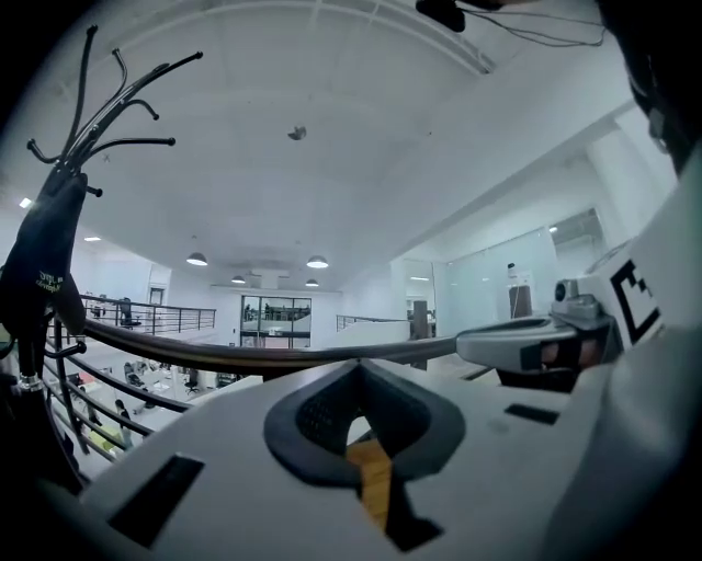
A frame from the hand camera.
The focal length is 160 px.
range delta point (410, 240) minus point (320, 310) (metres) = -4.54
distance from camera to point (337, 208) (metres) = 3.58
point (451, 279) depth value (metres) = 3.80
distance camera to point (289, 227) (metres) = 4.11
